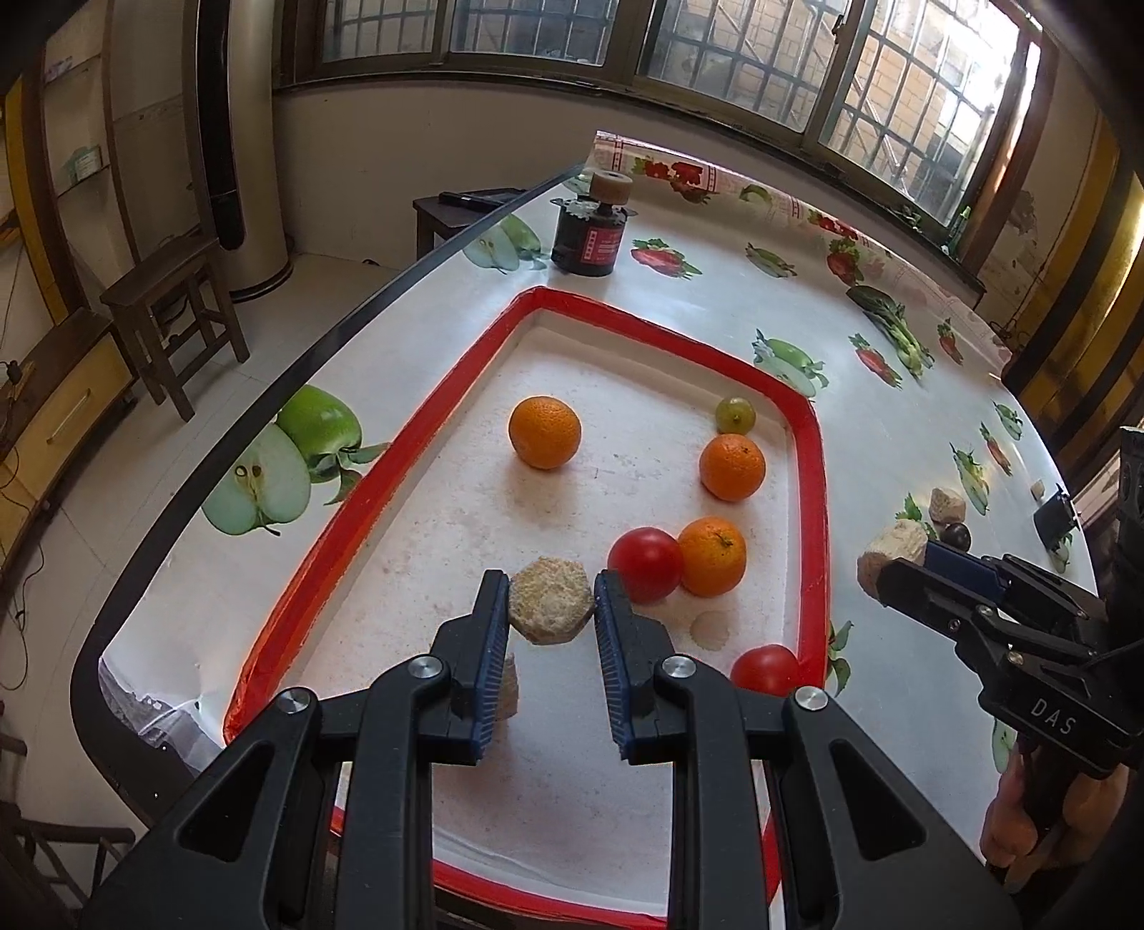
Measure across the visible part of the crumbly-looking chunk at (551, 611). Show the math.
Physical size ≈ 2.4 cm
Edges: (551, 556), (551, 644)
Size in the image = 644 - 556 = 88 px
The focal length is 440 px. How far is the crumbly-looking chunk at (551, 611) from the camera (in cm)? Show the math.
Distance = focal length * physical size / size in the image = 440 * 2.4 / 88 = 12.0 cm
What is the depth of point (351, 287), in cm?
157.4
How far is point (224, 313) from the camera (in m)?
1.09
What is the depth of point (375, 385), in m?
0.23
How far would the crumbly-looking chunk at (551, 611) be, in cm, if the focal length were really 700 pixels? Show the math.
Distance = focal length * physical size / size in the image = 700 * 2.4 / 88 = 19.1 cm
